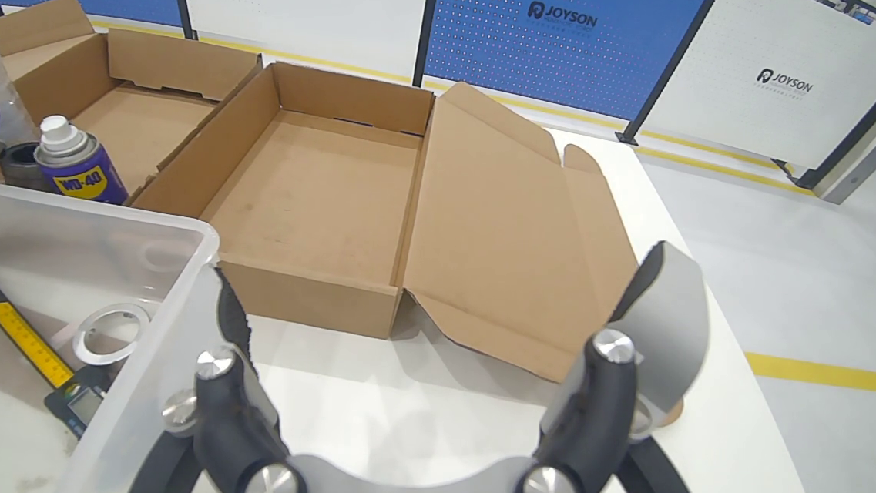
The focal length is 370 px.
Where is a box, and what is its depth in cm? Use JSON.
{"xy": [341, 193], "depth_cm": 41.1}
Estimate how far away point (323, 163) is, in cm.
44.0
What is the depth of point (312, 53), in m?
2.314
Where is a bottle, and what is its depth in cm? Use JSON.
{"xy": [70, 156], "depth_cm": 25.4}
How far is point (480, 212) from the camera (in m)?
0.352
